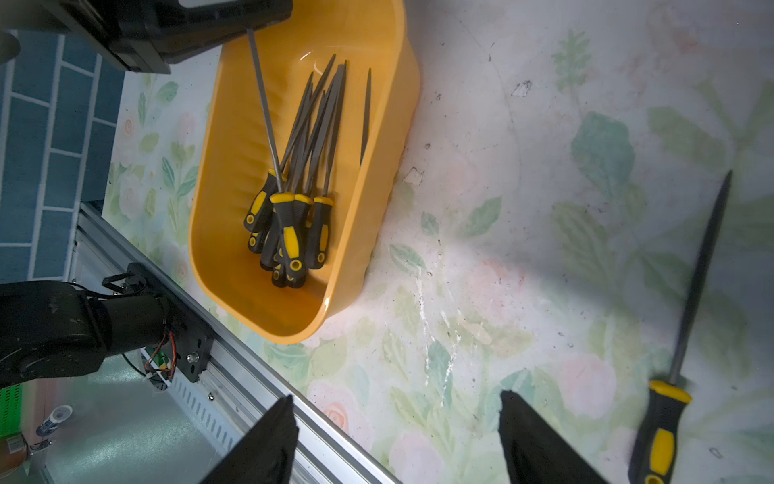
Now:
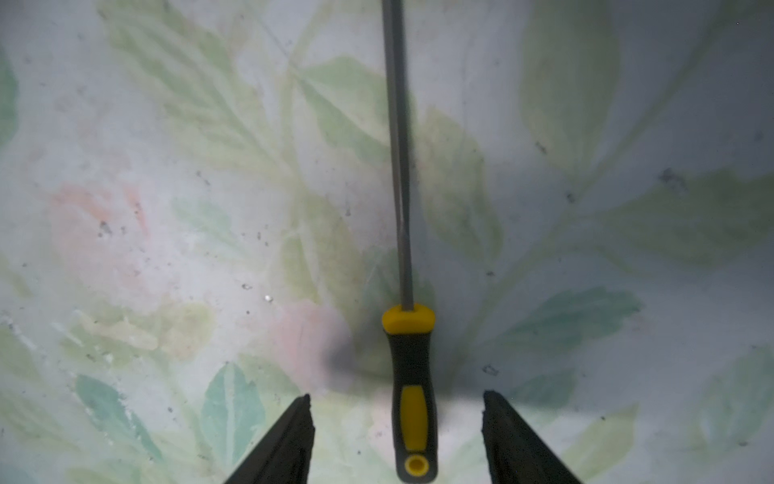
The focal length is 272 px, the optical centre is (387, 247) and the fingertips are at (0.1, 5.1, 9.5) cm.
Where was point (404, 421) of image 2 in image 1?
[654, 451]
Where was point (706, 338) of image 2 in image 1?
out of view
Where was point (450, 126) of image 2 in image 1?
[727, 301]
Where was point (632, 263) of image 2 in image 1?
out of view
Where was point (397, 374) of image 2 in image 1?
[652, 419]
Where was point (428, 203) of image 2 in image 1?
[699, 333]
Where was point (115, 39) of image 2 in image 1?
[554, 216]
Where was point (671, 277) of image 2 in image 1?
out of view
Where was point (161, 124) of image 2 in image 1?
[557, 251]
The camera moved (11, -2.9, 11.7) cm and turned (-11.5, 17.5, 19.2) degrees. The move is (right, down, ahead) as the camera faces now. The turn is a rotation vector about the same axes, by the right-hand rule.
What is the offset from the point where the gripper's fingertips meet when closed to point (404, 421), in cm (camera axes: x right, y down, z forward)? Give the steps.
In image 1: (654, 451)
Lens distortion: small
Without the rotation = (654, 451) rotated by (11.5, -17.5, -19.2) degrees = (541, 288)
Parallax in x = 541 - 404 = 137 px
Pixels from centre = 541 - 387 = 154 px
Depth = (focal length * move right - pixels from centre * move ahead) / parallax = (272 * 11 - 154 * 11.7) / 137 = (2992 - 1801.8) / 137 = 1190.2 / 137 = 8.7 cm
Right of the camera: about 0.6 cm
Down from the camera: about 5.2 cm
From the fingertips = (right, down, depth) - fingertips = (0.6, 5.2, 8.7) - (0.1, 5.1, 9.5) = (0.5, 0.1, -0.8) cm
Between the fingers? yes
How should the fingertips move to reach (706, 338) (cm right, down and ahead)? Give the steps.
In image 1: out of view, so can't triangulate
Depth by eye: about 9.3 cm
Right of the camera: about 10.9 cm
Down from the camera: about 2.9 cm
From the fingertips = (right, down, depth) - fingertips = (10.9, 2.9, 9.3) - (0.1, 5.1, 9.5) = (10.8, -2.2, -0.2) cm
Between the fingers? no
